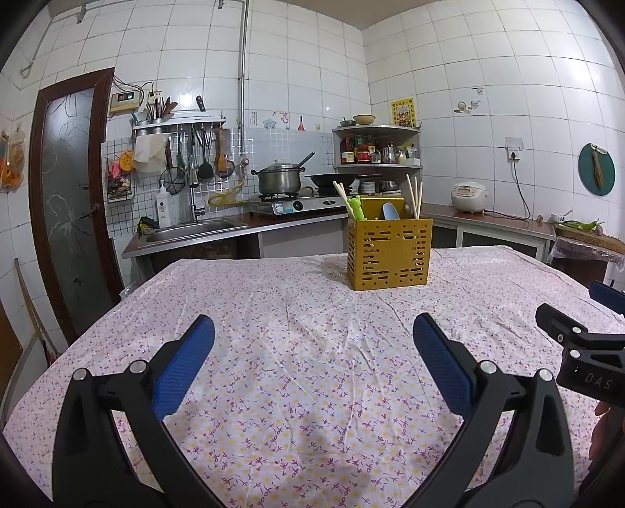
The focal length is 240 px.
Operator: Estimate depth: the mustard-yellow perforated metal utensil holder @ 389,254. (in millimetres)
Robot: roughly 424mm
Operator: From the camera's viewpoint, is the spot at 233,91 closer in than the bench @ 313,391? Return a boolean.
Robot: false
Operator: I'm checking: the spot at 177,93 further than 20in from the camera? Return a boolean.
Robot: true
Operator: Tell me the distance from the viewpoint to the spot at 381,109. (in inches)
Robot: roughly 79.3in
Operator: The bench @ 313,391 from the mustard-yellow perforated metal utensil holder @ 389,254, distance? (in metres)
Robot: roughly 0.285m
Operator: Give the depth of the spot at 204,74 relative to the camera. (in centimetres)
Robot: roughly 120.4cm
